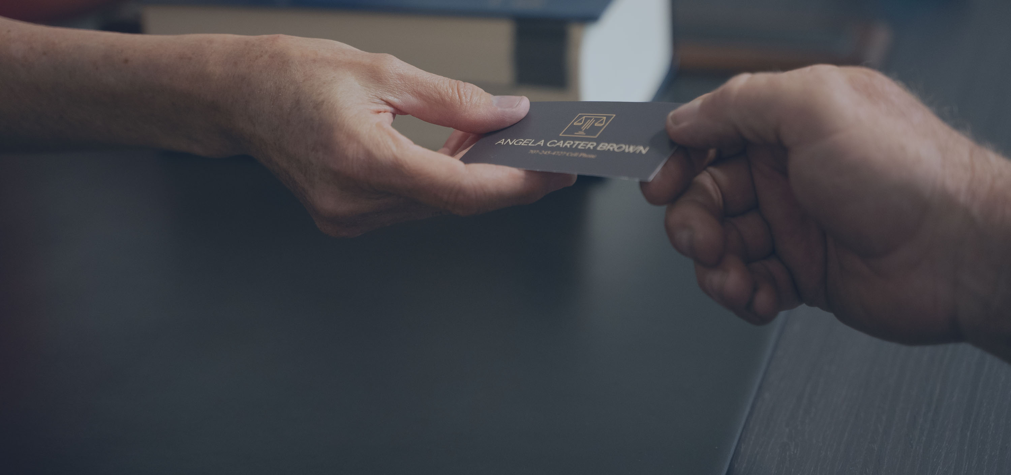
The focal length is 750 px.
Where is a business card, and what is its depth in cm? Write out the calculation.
Location: (583, 140)
Edge pixels: (464, 156), (666, 136)
Size in pixels = sqrt((666 - 464)**2 + (156 - 136)**2) = 203 px
Real size ~ 7.8 cm
Depth = focal length * real size / size in pixels = 750 * 7.8 / 203 = 28.8 cm
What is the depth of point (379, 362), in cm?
30.6
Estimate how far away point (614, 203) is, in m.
0.419
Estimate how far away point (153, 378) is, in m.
0.301
